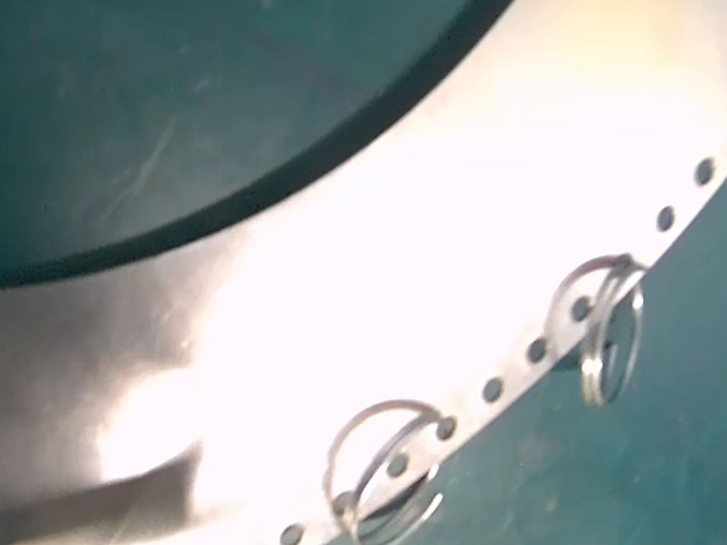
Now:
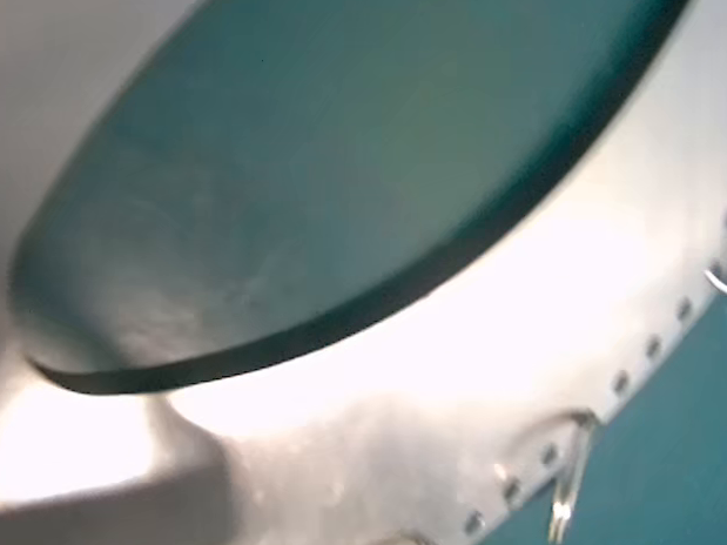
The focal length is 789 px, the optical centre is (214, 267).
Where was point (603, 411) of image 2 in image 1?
[644, 254]
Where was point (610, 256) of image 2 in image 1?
[612, 75]
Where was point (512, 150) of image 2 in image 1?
out of view
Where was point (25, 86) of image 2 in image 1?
out of view
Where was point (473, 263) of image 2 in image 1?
[419, 107]
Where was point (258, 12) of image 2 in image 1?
out of view
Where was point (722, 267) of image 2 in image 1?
out of view
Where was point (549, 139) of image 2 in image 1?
out of view
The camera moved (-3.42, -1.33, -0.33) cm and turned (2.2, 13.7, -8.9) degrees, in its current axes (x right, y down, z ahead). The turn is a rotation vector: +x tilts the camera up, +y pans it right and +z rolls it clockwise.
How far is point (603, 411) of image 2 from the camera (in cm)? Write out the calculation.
In image 1: (644, 254)
Lens distortion: small, but non-square pixels can throw off triangulation
Estimated depth: about 15.0 cm
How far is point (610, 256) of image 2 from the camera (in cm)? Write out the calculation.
In image 1: (612, 75)
Lens distortion: small, but non-square pixels can throw off triangulation
Estimated depth: about 13.5 cm
